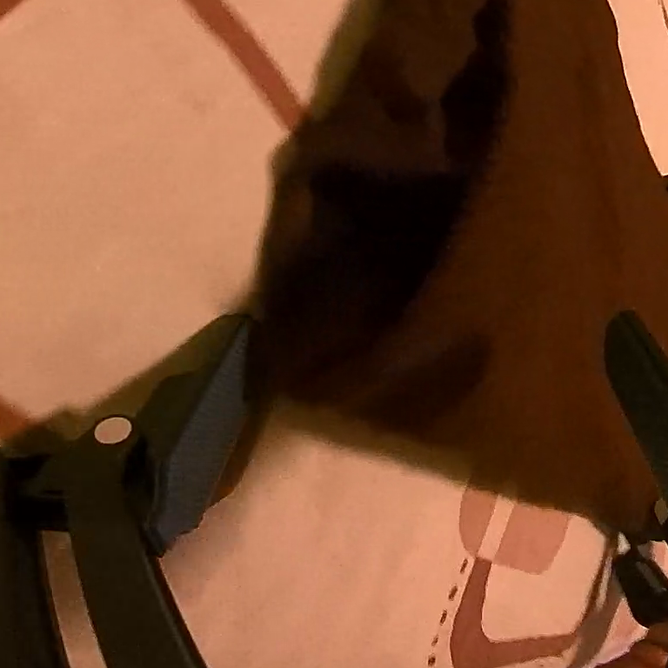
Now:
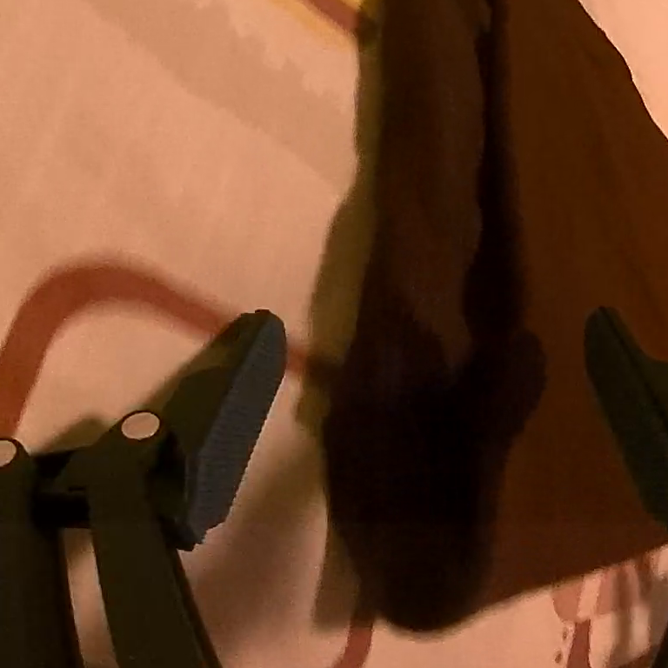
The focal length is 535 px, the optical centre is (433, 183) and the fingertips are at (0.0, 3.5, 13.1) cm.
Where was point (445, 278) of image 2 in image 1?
[436, 64]
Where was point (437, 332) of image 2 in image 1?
[422, 96]
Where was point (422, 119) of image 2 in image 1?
out of view
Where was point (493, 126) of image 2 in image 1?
out of view
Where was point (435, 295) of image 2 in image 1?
[425, 71]
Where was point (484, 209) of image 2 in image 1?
[479, 38]
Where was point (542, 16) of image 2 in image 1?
out of view
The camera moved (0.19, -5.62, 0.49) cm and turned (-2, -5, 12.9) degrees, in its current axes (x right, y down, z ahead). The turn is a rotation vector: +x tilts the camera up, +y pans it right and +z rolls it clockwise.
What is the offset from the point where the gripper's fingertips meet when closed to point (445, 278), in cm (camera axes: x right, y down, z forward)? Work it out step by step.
Match in image 1: (436, 64)
Lens distortion: small
Corrected for the turn = (436, 64) rotated by (2, 5, -12.9) degrees = (454, 41)
Disparity in y = 41 − 278 = -237 px
Pixels from centre = 41 − 183 = -142 px
Depth = (focal length × move down − pixels from centre × move ahead) ÷ disparity = (535 × (-5.62) − (-142) × 0.49) ÷ (-237) = (-3006.7 − (-69.58)) ÷ (-237) = -2937.12 ÷ (-237) = 12.4 cm
Right of the camera = (x − centre x) × depth ÷ focal length = (445 − 433) × 12.4 ÷ 535 = 0.3 cm
Down from the camera = (y − centre y) × depth ÷ focal length = (278 − 183) × 12.4 ÷ 535 = 2.2 cm
From the fingertips = (right, down, depth) − fingertips = (0.3, 2.2, 12.4) − (0.0, 3.5, 13.1) = (0.3, -1.3, -0.7) cm
Between the fingers? maybe
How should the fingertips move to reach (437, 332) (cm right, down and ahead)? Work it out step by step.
Match in image 1: (422, 96)
Lens distortion: small
Corrected for the turn = (422, 96) rotated by (2, 5, -12.9) degrees = (447, 76)
Disparity in y = 76 − 332 = -256 px
Pixels from centre = 76 − 183 = -107 px
Depth = (focal length × move down − pixels from centre × move ahead) ÷ disparity = (535 × (-5.62) − (-107) × 0.49) ÷ (-256) = (-3006.7 − (-52.43)) ÷ (-256) = -2954.27 ÷ (-256) = 11.5 cm
Right of the camera = (x − centre x) × depth ÷ focal length = (437 − 433) × 11.5 ÷ 535 = 0.1 cm
Down from the camera = (y − centre y) × depth ÷ focal length = (332 − 183) × 11.5 ÷ 535 = 3.2 cm
From the fingertips = (right, down, depth) − fingertips = (0.1, 3.2, 11.5) − (0.0, 3.5, 13.1) = (0.1, -0.3, -1.6) cm
Between the fingers? yes
